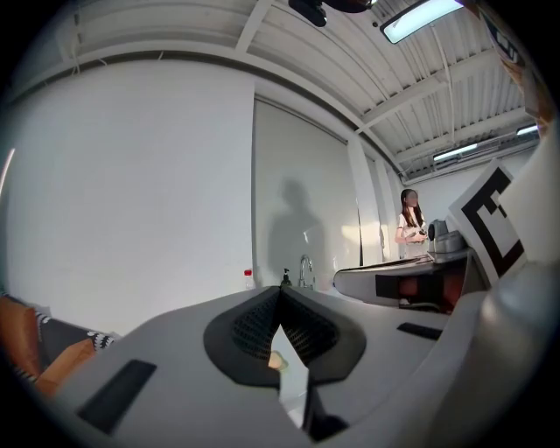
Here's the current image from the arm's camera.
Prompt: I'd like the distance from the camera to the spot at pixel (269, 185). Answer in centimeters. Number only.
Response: 104.8

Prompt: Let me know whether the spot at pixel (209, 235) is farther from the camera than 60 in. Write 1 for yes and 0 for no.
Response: 0

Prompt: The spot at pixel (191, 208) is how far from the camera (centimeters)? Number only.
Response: 58.7

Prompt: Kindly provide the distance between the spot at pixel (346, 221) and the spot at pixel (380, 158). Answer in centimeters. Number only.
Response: 225.7

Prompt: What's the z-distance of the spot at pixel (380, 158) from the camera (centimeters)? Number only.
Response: 244.3

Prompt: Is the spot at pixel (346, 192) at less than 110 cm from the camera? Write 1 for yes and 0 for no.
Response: 0

